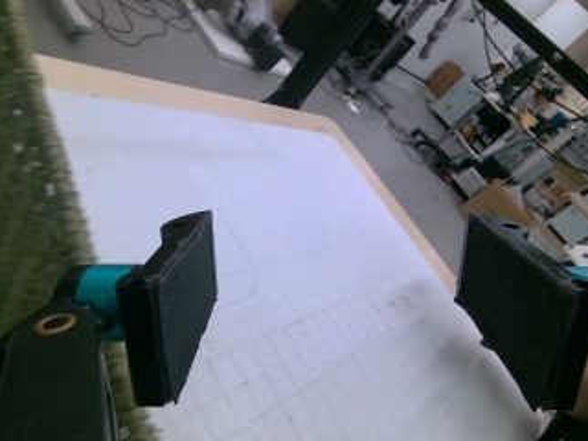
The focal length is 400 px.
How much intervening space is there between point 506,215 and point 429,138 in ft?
3.44

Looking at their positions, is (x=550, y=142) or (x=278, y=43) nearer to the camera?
(x=278, y=43)

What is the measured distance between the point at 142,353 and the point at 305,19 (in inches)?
114.86

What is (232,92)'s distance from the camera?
1.99 meters

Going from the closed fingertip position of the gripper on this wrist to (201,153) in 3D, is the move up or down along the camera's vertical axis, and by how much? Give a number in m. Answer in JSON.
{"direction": "up", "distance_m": 0.076}

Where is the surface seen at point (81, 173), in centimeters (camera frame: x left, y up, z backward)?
(15.9, 3.5, -30.0)

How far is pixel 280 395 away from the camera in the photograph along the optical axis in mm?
284

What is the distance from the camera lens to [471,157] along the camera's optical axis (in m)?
3.64

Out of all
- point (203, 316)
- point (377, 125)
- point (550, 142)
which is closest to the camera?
point (203, 316)

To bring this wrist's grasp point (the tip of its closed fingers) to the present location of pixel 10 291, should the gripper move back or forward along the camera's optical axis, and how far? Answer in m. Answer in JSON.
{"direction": "forward", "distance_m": 0.063}

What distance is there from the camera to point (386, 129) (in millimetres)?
3250

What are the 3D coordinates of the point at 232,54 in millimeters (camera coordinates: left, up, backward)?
(340, 924, -2213)

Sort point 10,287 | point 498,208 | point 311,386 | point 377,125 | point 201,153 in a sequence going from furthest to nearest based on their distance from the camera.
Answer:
point 377,125, point 498,208, point 201,153, point 311,386, point 10,287

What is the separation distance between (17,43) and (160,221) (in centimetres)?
16.4

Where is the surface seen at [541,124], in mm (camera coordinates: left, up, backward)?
(-2274, 888, -3610)

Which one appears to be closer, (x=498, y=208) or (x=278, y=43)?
(x=278, y=43)

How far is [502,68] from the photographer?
3.92 metres

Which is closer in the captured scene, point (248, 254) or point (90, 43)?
point (248, 254)

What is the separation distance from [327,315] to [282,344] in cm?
7.1

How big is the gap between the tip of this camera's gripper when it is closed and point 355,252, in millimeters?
367

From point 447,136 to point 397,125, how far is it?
28.21 inches

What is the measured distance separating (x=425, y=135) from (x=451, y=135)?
53.0 cm

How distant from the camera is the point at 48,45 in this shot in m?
1.37

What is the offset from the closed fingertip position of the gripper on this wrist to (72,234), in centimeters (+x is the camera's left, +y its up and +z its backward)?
(8.5, 0.3, -1.9)

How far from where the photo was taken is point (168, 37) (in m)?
1.94

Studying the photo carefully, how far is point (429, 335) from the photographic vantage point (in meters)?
0.46

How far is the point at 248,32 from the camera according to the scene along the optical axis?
7.771 ft
